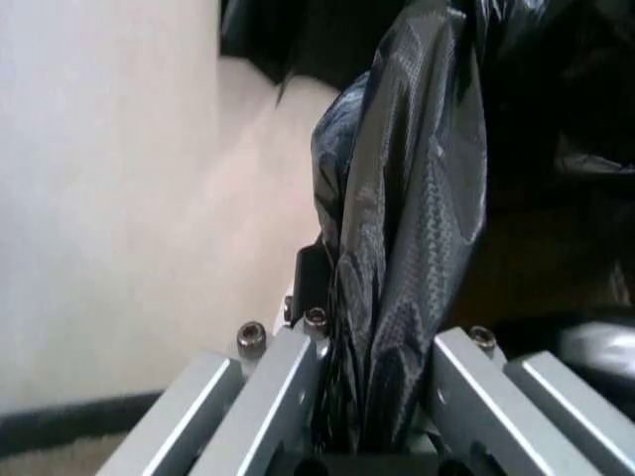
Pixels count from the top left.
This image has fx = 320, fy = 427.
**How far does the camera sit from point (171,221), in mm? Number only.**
358

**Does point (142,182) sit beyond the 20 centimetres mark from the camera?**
yep

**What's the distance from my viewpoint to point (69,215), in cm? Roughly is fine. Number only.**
32

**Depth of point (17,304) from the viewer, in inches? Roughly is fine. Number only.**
13

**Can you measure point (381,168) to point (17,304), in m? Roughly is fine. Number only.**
0.42

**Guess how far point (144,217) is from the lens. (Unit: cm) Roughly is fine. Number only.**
35

